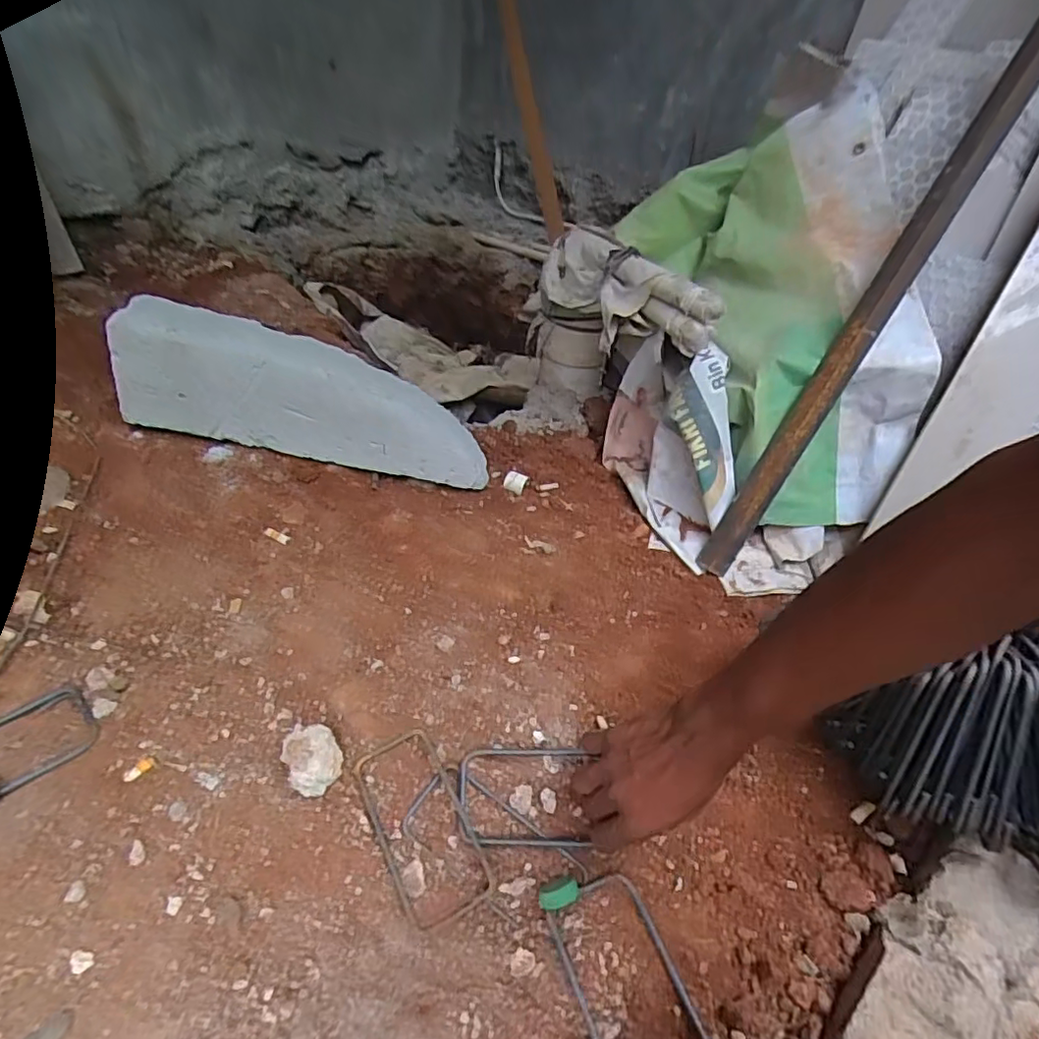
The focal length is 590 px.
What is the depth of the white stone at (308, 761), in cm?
50.7
